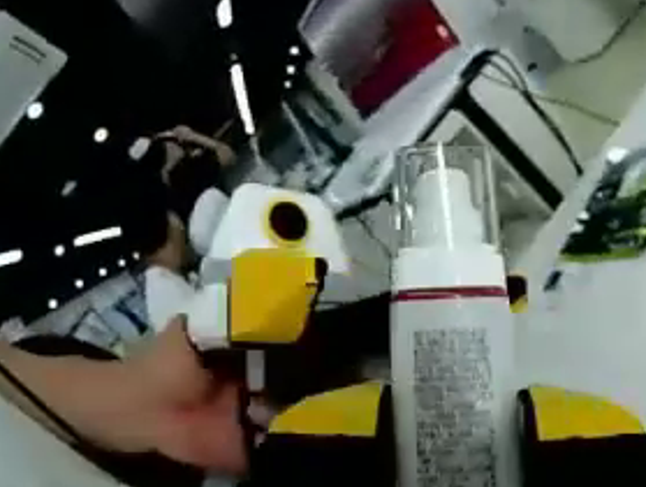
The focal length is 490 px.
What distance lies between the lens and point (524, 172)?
783 mm

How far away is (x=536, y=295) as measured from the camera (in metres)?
0.42

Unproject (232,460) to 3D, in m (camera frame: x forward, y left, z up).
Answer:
(0.248, 0.055, -0.117)

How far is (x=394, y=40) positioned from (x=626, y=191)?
1.326 feet

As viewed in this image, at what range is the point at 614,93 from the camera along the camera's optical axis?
93.21 inches

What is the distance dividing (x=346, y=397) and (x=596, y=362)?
10.49 inches

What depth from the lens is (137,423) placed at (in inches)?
9.95

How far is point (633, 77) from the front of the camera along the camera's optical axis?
2.27 meters

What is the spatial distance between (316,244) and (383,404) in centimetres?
15.6

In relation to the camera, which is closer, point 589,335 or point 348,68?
point 589,335

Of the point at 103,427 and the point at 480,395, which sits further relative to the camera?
the point at 103,427

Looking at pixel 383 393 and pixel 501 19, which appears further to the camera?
pixel 501 19

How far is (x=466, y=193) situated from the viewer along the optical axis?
11.5cm

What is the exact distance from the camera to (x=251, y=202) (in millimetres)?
255

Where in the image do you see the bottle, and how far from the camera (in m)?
[450,393], 0.102 m

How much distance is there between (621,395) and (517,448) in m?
0.22

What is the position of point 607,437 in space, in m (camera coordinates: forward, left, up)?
(0.074, -0.049, -0.038)

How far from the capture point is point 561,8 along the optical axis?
2975 millimetres
